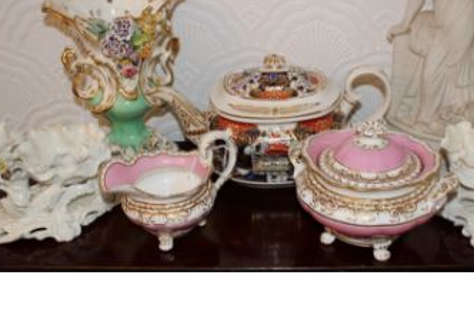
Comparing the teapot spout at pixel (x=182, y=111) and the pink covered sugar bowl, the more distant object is the teapot spout.
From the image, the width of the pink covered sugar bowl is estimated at 0.164m.
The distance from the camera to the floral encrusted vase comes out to 1.115m.
